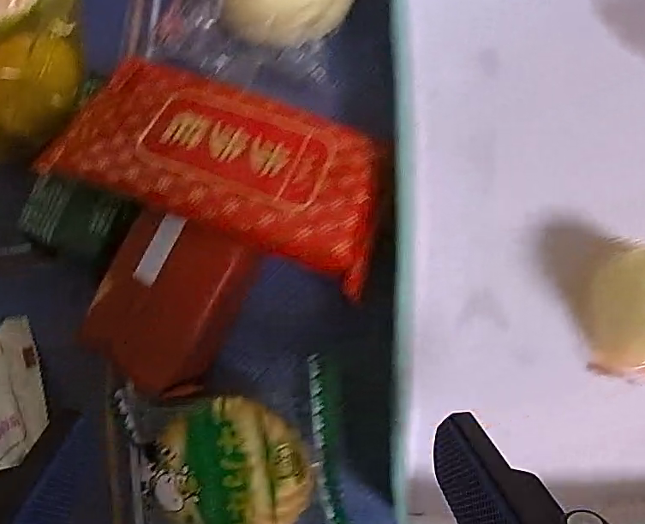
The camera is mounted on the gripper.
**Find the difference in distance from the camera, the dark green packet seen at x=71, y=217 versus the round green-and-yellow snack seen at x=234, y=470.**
2.5 centimeters

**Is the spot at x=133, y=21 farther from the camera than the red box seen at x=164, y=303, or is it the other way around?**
the spot at x=133, y=21

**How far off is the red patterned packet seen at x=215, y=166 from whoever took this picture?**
16.1 centimeters

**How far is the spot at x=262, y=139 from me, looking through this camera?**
16.9 centimeters

